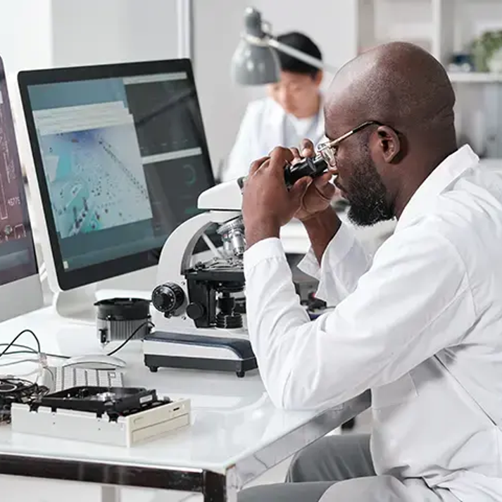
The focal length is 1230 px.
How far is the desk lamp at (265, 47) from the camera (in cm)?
450.0
